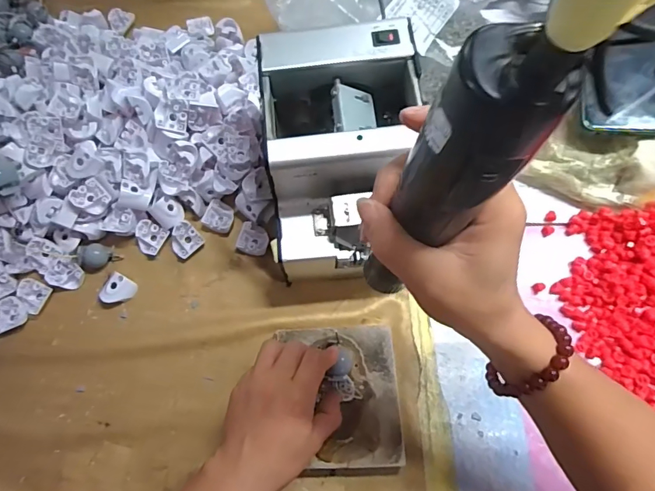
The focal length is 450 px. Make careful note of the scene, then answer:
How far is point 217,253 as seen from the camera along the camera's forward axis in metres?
0.46

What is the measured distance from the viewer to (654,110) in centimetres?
44.0

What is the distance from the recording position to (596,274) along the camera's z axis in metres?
0.44

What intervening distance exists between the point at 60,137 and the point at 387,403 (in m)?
0.42

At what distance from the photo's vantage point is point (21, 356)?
17.24 inches

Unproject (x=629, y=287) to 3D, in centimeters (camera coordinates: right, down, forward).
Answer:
(26.8, 3.8, 42.6)

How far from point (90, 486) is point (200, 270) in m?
0.23

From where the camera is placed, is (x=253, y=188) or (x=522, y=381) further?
(x=253, y=188)

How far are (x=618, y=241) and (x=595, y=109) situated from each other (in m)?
0.12

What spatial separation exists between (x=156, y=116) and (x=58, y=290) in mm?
213

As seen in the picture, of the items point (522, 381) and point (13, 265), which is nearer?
point (522, 381)

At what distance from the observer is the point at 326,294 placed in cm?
44.1

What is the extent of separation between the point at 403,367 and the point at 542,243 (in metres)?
0.19

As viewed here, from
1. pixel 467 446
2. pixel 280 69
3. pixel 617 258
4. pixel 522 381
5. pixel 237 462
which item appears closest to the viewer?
pixel 522 381

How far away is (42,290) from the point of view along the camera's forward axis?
1.485 feet

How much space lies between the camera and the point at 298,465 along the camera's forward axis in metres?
0.33

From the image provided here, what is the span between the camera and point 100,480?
405 mm

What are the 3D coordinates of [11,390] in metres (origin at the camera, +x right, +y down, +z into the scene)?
(-0.324, 0.149, 0.431)

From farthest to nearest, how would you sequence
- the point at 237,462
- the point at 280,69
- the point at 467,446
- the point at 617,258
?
the point at 617,258 > the point at 467,446 > the point at 280,69 > the point at 237,462

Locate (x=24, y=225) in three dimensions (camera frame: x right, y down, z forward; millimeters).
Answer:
(-322, -21, 447)

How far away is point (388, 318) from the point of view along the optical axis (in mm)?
435

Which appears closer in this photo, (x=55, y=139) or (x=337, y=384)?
(x=337, y=384)

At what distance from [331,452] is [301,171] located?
0.772 ft
